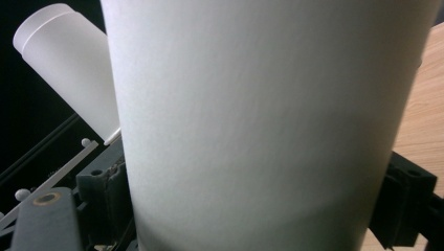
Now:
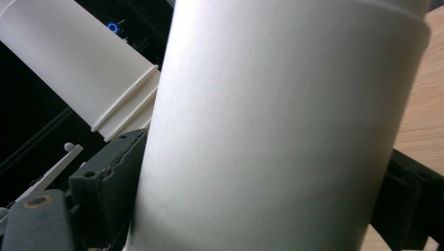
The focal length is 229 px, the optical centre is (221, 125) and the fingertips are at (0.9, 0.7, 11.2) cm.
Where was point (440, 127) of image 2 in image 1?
[434, 142]
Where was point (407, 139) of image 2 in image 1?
[403, 153]
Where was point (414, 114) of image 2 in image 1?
[409, 129]
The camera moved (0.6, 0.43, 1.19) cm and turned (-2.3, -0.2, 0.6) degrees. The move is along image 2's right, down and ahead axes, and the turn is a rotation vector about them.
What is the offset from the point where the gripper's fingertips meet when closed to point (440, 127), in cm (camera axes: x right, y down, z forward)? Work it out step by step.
Match in image 1: (434, 142)
Lens distortion: small
With the camera's turn undone = (434, 142) rotated by (2.3, 0.2, -0.6) degrees = (435, 131)
Disparity in x = 435 - 440 = -5 px, too small to triangulate
Estimated depth ≈ 22.5 cm
Right of the camera ≈ 21.8 cm
Down from the camera ≈ 0.2 cm
Offset = (right, down, depth) - fingertips = (21.8, 0.2, 22.5) - (0.9, 0.7, 11.2) = (20.9, -0.5, 11.3) cm
Between the fingers? no
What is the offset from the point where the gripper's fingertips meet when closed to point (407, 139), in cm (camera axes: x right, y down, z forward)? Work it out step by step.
Match in image 1: (403, 153)
Lens distortion: small
With the camera's turn undone = (403, 153) rotated by (2.3, 0.2, -0.6) degrees = (404, 142)
Disparity in x = 404 - 407 = -3 px, too small to triangulate
Estimated depth ≈ 24.0 cm
Right of the camera ≈ 19.8 cm
Down from the camera ≈ 1.5 cm
Offset = (right, down, depth) - fingertips = (19.8, 1.5, 24.0) - (0.9, 0.7, 11.2) = (18.9, 0.8, 12.8) cm
Between the fingers? no
